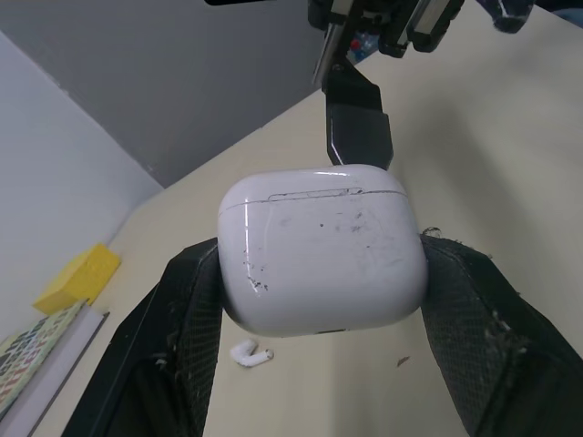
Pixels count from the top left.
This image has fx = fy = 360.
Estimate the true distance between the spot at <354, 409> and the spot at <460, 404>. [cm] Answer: Approx. 11 cm
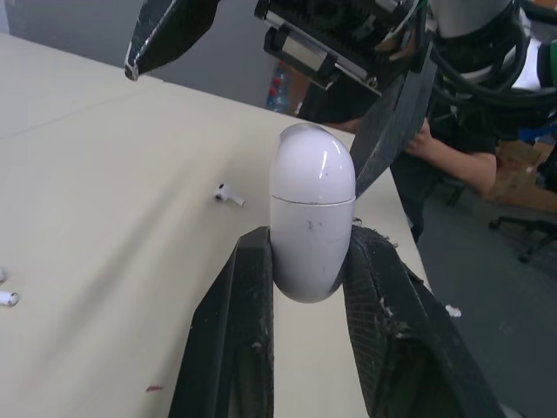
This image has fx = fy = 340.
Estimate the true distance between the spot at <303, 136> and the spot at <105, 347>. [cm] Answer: Approx. 15 cm
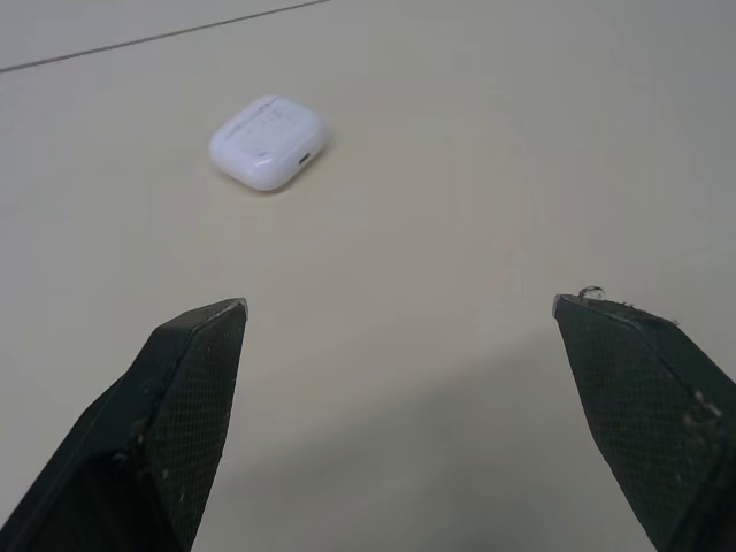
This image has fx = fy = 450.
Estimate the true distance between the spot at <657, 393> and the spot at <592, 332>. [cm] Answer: Approx. 2 cm
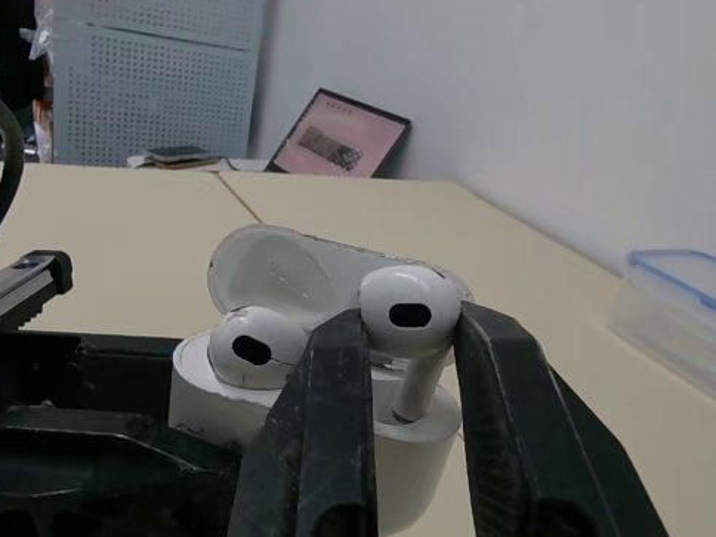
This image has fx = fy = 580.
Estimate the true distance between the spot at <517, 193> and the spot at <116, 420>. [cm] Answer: Approx. 76 cm
